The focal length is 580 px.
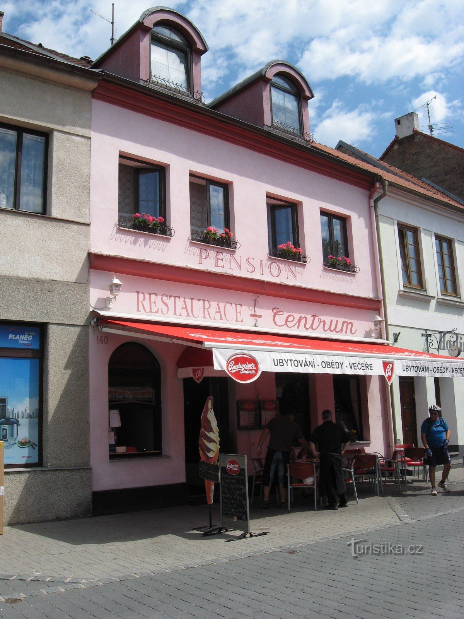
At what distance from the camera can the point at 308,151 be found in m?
13.5

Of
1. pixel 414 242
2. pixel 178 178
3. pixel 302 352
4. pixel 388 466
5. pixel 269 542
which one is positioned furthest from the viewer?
pixel 414 242

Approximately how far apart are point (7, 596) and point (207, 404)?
3544mm

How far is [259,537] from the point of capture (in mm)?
7613

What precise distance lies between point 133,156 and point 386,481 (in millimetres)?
8907

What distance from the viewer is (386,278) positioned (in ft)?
50.0

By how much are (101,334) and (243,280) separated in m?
3.41

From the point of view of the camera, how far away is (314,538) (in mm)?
7527

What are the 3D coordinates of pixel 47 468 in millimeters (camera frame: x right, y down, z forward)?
(-2762, 2374, 8641)

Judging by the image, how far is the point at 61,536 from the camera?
299 inches

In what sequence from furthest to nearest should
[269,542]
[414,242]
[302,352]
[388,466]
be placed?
1. [414,242]
2. [388,466]
3. [302,352]
4. [269,542]

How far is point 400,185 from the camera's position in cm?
1566

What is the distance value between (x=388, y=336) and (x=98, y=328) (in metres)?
8.19

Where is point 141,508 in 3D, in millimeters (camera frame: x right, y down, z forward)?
(-1511, 3321, 9625)

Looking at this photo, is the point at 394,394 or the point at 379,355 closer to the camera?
the point at 379,355

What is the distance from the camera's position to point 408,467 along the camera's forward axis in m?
14.2

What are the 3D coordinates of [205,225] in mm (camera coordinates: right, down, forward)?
(-536, -1694, 11688)

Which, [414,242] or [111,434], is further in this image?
[414,242]

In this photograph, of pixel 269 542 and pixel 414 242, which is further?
pixel 414 242

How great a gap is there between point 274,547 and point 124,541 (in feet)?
6.35

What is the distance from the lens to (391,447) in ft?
47.8

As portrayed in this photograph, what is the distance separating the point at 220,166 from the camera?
12.0 m

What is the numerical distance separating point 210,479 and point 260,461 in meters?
3.39
